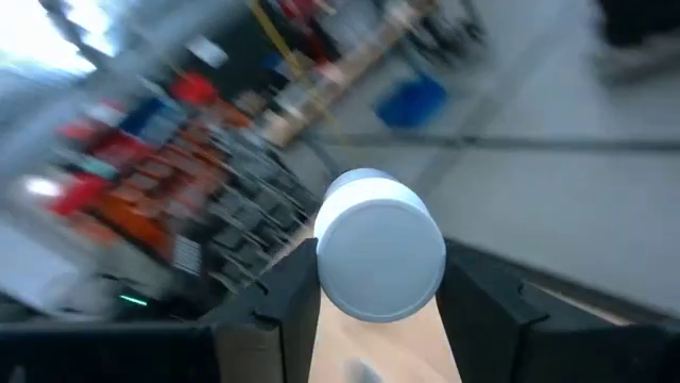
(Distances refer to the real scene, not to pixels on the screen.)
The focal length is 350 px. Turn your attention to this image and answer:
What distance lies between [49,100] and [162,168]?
217.7 cm

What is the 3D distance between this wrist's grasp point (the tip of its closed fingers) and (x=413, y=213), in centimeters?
2.6

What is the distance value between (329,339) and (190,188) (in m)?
1.896

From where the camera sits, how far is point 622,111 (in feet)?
5.416

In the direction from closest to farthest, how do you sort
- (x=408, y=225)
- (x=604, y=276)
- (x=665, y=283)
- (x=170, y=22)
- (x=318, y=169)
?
1. (x=408, y=225)
2. (x=665, y=283)
3. (x=604, y=276)
4. (x=318, y=169)
5. (x=170, y=22)

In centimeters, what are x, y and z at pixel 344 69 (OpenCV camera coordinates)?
(2.4, -88.1, 244.8)

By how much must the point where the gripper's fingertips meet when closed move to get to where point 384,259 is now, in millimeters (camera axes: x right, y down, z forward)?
(1, -1, -19)

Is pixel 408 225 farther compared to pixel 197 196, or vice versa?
pixel 197 196

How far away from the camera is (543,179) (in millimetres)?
1672

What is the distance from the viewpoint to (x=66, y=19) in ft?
10.254

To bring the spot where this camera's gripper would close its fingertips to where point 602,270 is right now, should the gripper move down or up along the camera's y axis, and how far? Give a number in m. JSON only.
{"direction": "down", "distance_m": 0.258}

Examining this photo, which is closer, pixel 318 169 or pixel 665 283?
pixel 665 283

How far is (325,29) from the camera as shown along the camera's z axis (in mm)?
2385

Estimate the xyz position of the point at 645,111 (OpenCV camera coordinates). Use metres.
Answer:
(1.402, -0.377, 1.563)

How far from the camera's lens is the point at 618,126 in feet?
5.241

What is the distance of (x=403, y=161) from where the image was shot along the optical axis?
2.686 metres

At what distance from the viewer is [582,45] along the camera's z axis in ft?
7.388

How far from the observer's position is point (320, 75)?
256.9cm

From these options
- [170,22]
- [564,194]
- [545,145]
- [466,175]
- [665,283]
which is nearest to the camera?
[665,283]

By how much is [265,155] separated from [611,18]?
2.002 metres

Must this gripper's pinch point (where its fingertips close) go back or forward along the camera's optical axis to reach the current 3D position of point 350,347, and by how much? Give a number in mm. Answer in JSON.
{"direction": "forward", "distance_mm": 456}

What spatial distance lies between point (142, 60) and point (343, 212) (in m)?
4.048

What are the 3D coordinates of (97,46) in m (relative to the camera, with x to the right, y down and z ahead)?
(-2.325, -1.395, 3.225)

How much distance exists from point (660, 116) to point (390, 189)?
2.005 metres

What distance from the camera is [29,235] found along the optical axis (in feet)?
11.590

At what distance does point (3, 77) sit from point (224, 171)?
2712mm

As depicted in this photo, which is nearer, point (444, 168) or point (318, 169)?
point (444, 168)
